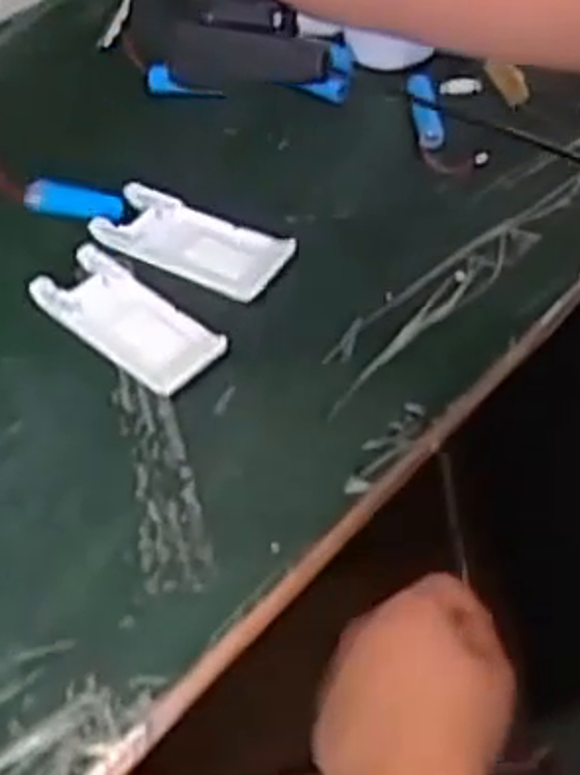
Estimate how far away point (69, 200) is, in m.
0.58
